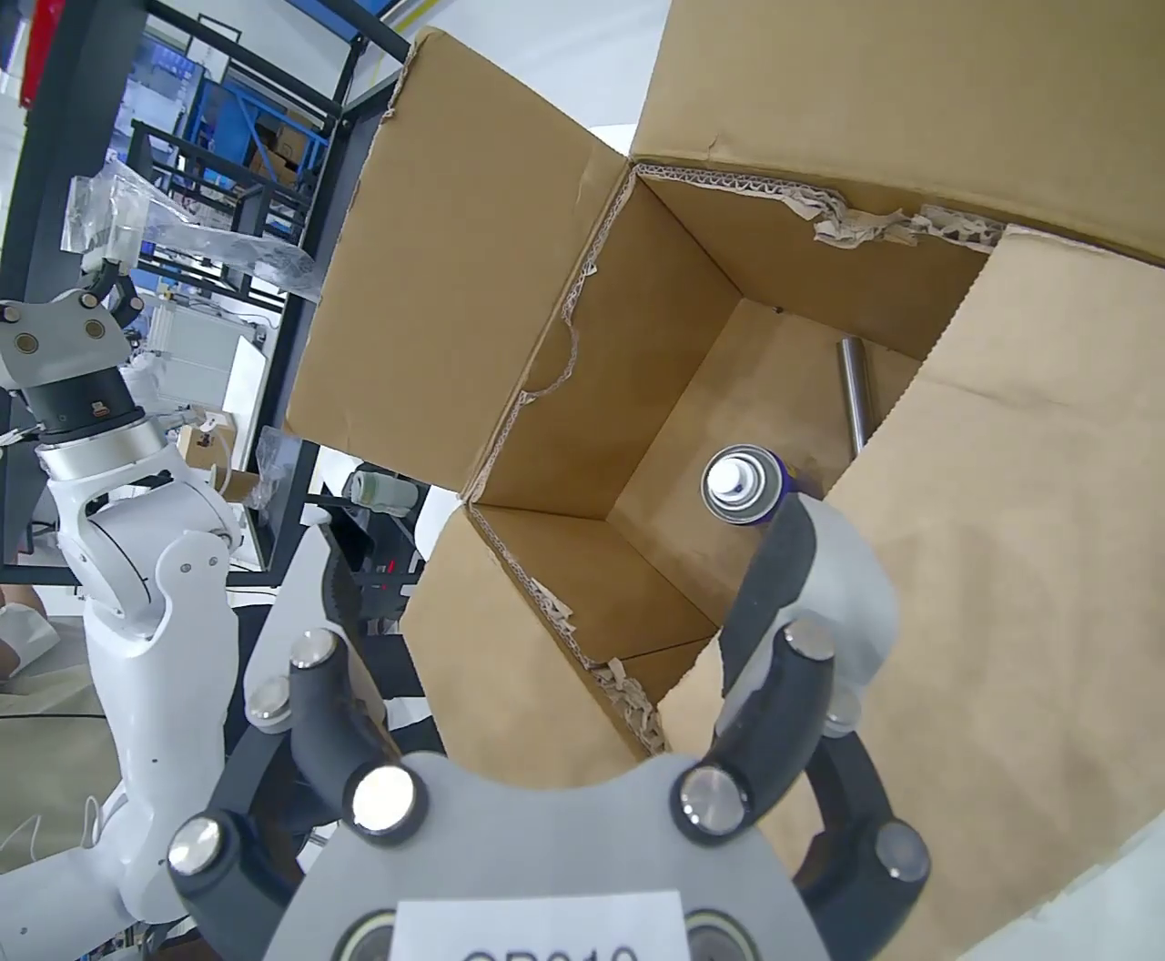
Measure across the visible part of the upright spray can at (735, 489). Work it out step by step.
Physical size ≈ 4.7 cm
Edges: (705, 504), (787, 465)
Apparent size = √((787 − 705)² + (504 − 465)²) = 91 px
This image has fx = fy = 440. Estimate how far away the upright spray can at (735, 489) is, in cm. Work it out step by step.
Distance from the camera = focal length × physical size ÷ apparent size = 440 × 4.7 ÷ 91 = 22.7 cm
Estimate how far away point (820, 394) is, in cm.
29.9
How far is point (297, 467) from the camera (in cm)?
65.5
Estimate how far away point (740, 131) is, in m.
0.18
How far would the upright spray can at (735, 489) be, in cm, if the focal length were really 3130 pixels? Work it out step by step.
Distance from the camera = focal length × physical size ÷ apparent size = 3130 × 4.7 ÷ 91 = 161.7 cm
